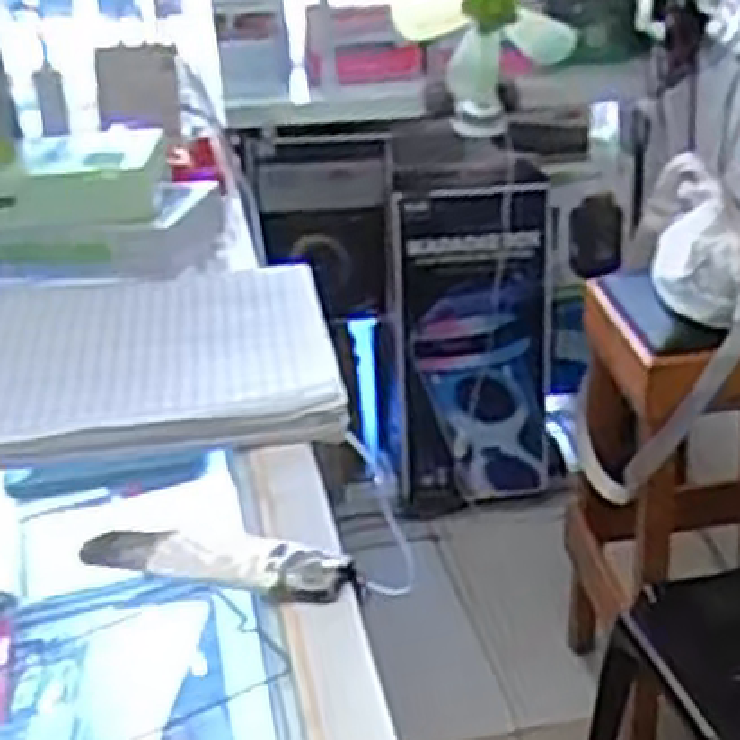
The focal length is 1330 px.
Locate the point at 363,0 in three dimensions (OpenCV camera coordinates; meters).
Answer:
(-0.007, -0.716, 2.673)

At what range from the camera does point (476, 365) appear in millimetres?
2700

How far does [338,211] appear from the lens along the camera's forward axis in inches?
105.42

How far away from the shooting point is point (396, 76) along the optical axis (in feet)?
8.82

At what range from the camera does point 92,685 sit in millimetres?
887

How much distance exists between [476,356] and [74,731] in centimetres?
191.4

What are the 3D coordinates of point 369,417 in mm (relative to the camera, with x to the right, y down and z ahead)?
(1, 99, 2722)

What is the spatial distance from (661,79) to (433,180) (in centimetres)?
51.8

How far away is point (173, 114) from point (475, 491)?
176.6 centimetres

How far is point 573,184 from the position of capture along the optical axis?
278.2 centimetres

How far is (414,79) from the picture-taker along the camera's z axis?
267.8 centimetres

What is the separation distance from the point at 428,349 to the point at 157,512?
64.58 inches

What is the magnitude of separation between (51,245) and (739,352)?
44.77 inches

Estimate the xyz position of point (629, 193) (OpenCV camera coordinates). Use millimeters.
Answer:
(523, -353, 2668)

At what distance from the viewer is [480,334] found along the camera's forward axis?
8.830 feet

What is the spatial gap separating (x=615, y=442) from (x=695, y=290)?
1.415 feet

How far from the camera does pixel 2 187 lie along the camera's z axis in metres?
0.86

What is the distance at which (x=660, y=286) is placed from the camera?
1821mm

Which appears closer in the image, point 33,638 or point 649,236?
point 33,638
